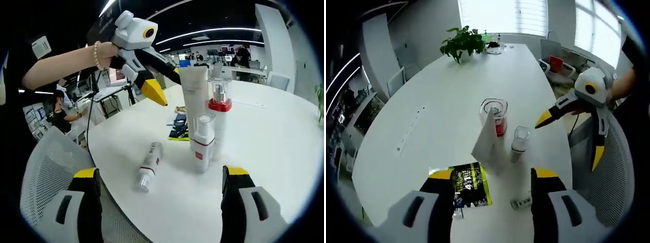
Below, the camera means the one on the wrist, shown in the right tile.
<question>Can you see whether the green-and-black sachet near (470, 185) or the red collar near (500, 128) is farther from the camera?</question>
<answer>the green-and-black sachet</answer>
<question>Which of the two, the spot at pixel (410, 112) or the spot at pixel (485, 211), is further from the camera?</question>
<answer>the spot at pixel (410, 112)</answer>
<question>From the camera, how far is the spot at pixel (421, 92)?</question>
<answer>roughly 55.1 cm</answer>
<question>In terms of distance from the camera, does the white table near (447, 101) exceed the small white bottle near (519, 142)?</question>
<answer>yes</answer>
